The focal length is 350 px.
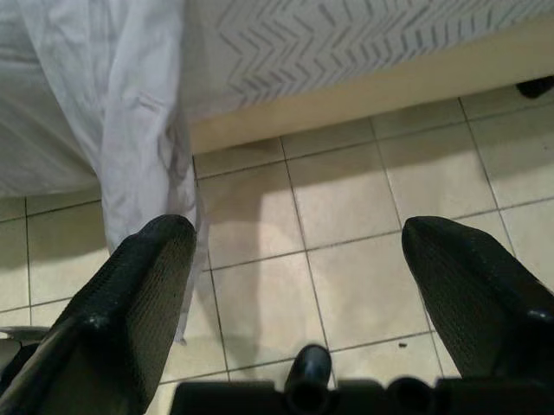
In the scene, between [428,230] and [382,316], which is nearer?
[428,230]

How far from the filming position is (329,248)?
70.3 cm

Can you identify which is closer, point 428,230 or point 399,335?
point 428,230

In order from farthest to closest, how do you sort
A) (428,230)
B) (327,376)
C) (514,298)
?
(327,376) > (428,230) > (514,298)

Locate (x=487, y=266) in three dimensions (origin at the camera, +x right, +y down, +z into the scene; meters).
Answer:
(0.041, 0.012, 0.067)

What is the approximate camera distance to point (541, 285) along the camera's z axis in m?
0.06

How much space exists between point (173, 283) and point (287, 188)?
65.0 centimetres

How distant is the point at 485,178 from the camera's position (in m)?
0.72

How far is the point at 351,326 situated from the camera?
671 mm

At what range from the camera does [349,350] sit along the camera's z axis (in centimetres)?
66.2

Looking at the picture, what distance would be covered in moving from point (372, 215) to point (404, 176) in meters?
0.11

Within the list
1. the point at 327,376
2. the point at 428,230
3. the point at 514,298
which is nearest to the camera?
the point at 514,298

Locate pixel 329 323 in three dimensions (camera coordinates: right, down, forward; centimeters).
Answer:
(10.0, 23.1, 67.5)

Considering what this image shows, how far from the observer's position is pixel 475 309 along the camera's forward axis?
0.223 ft

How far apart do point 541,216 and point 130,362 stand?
84.6 cm

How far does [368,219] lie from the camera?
28.01 inches

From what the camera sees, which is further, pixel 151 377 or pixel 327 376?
pixel 327 376

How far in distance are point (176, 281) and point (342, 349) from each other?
2.125ft

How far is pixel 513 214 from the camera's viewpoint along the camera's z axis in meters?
0.70

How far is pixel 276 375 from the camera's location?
658 mm

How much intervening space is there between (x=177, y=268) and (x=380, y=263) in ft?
2.13

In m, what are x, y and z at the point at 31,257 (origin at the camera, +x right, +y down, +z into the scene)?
(-0.523, 0.113, 0.743)

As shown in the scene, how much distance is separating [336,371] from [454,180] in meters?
0.45
